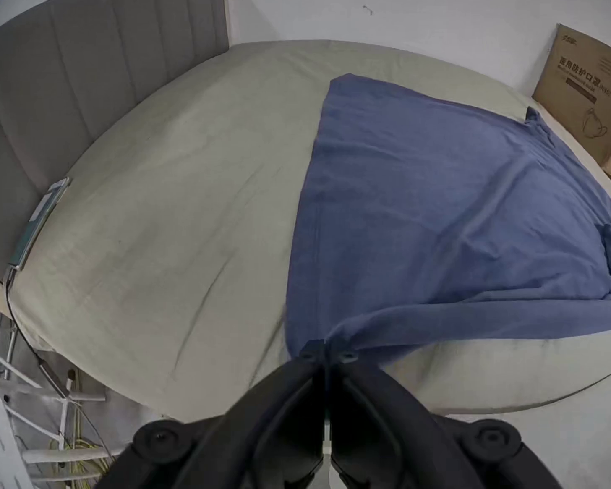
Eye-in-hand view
Depth difference? the point at (330, 126) vs. the point at (295, 315).
Answer: 0.134 metres
Of the point at (257, 123) and the point at (126, 218), is the latter farther from the camera? Yes or no?
Answer: no
Depth reading at the point at (210, 337)?
Answer: 0.143 metres
depth of the point at (186, 247)
Answer: 0.183 metres
What distance separates the point at (361, 101) from the camera?
Answer: 0.336 metres
